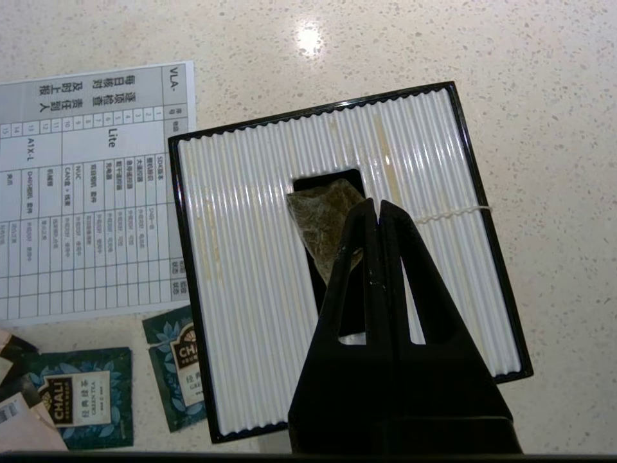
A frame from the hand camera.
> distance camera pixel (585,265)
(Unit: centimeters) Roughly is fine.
~31 cm.
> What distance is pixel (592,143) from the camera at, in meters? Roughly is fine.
~0.33 m.
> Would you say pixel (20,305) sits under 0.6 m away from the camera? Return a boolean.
True
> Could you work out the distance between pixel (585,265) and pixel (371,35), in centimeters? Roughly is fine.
~26 cm.
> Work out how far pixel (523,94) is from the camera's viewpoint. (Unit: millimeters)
~341 mm.
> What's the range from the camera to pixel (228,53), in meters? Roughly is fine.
~0.37 m.
